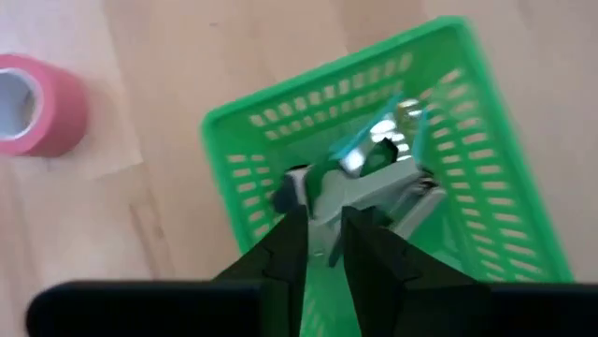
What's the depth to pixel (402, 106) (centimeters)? 15.4 centimeters, roughly.
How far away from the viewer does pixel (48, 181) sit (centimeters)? 19.6 centimeters from the camera.
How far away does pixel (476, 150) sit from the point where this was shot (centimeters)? About 12.4 centimeters from the camera.
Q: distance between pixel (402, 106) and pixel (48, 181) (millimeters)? It's about 224 millimeters.
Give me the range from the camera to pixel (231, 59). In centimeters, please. Around 18.0 centimeters.
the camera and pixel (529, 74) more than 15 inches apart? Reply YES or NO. NO
